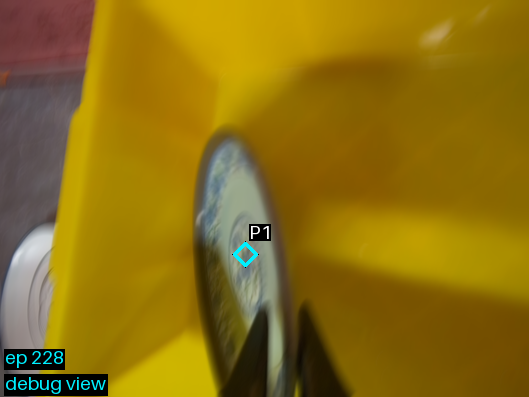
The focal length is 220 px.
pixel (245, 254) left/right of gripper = left
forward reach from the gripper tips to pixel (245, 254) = 43 millimeters
